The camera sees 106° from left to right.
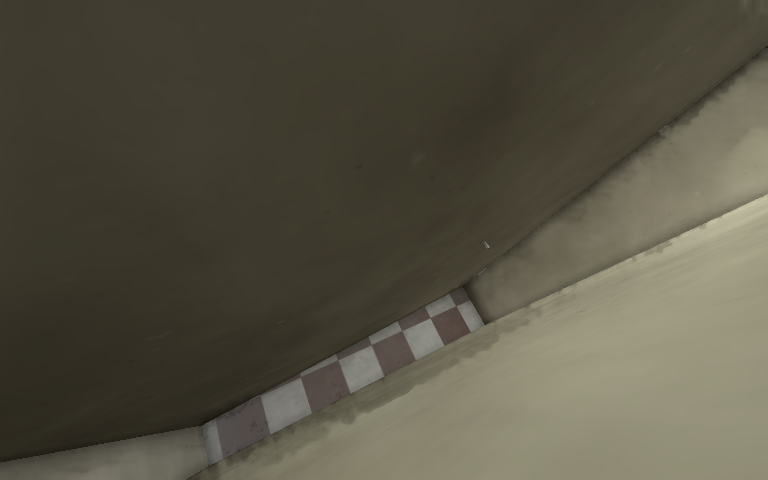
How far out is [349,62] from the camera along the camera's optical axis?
0.20 meters

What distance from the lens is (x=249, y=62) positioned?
0.549 feet

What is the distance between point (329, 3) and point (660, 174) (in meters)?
1.20

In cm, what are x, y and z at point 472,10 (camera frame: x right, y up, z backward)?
(6.4, 16.6, -21.2)

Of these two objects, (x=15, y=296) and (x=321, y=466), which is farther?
(x=15, y=296)

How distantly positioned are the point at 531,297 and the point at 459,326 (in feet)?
1.81

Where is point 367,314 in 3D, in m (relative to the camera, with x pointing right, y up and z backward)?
(-0.062, -0.278, -1.092)

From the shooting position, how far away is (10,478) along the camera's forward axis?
20.16 inches

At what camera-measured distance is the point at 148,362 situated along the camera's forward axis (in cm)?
45.7

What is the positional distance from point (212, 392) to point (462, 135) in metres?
1.01

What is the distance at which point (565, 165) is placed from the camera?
2.298ft

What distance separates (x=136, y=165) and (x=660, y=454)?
0.858 feet

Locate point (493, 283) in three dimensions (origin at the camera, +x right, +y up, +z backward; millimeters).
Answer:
(670, -266, -1791)

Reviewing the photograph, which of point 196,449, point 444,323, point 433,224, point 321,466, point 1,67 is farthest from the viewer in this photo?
point 444,323

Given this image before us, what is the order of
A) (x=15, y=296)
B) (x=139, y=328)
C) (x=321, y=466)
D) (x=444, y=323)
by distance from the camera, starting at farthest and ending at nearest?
(x=444, y=323), (x=139, y=328), (x=15, y=296), (x=321, y=466)

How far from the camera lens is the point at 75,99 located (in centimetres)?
14.3

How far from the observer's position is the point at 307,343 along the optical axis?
98.6cm

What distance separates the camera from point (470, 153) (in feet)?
1.31

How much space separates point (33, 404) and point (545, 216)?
1.46 m

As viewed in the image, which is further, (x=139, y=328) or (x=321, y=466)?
(x=139, y=328)

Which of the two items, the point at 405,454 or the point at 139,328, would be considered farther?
the point at 139,328

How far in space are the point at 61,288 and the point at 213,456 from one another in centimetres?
159.2

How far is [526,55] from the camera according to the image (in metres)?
0.28
